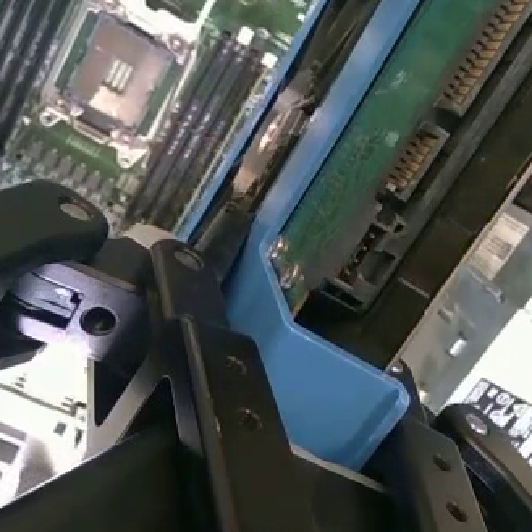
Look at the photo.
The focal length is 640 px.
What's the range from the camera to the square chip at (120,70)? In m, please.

0.415 meters, roughly.

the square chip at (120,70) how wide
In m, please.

Roughly 0.050 meters.

